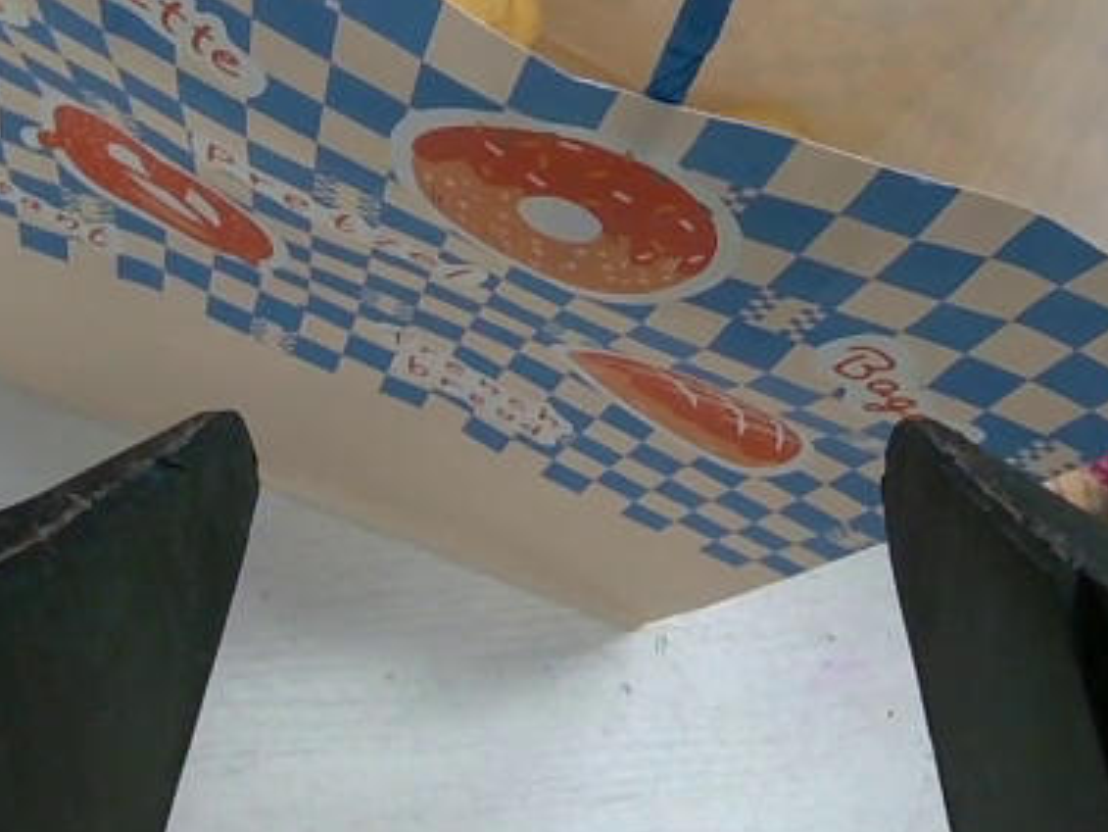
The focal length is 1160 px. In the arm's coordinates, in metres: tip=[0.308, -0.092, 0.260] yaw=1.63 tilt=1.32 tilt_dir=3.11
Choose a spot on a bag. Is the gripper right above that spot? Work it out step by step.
Bag: pixel (107, 127)
Going straight down, the gripper lands at: (330, 668)
Error right in the image ≈ -0.072 m
Error up in the image ≈ 0.075 m
Image right, in the arm's axes = (cos(yaw), sin(yaw)) = (cos(1.63), sin(1.63)) = (-0.059, 0.998)
Image up, in the arm's axes = (-sin(yaw), cos(yaw)) = (-0.998, -0.059)
Move = error right · image right + error up · image up = -0.072 · (-0.059, 0.998) + 0.075 · (-0.998, -0.059) = (-0.071, -0.076) m
Goal = tip + move = (0.308, -0.092) + (-0.071, -0.076) = (0.237, -0.168) m
Distance to move = √((-0.071)² + (-0.076)²) = 0.104 m
Lined up (within 0.02 m)? 0.104 ≥ 0.02, so no
